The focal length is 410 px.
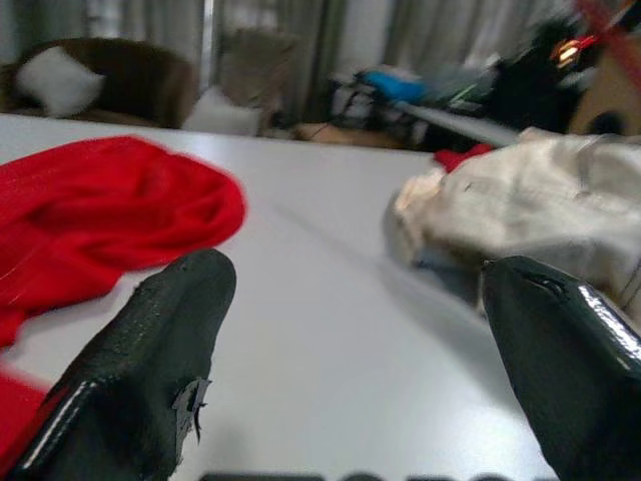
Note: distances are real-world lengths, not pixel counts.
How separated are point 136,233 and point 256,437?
0.190 metres

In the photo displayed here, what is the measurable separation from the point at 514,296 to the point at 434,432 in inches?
6.87

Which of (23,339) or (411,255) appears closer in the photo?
(23,339)

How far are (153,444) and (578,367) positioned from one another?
0.232 ft

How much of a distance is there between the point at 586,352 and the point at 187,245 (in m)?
0.317

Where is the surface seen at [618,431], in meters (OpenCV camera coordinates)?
(0.044, 0.027, 0.060)

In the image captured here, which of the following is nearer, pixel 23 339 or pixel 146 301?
pixel 146 301

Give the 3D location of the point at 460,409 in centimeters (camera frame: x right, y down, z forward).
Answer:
(8.5, 10.0, 24.7)

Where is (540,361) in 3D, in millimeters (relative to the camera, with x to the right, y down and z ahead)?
(41, 22, 76)

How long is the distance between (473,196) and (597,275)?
123 mm

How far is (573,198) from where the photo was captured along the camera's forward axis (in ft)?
1.138

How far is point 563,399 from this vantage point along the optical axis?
7.0 cm

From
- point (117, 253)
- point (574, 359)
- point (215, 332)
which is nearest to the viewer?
point (574, 359)

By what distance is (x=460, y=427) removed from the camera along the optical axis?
0.235 m

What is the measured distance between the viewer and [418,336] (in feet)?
0.990

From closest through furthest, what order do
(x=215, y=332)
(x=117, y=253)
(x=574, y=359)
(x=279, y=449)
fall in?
(x=574, y=359)
(x=215, y=332)
(x=279, y=449)
(x=117, y=253)

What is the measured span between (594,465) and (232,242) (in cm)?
33.2

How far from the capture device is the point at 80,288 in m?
0.255

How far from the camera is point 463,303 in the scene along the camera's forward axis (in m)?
0.355

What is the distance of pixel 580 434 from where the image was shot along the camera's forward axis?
0.218 ft

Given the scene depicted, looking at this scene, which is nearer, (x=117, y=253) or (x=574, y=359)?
(x=574, y=359)

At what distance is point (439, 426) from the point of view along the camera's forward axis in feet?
0.765

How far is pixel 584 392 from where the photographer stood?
0.214ft
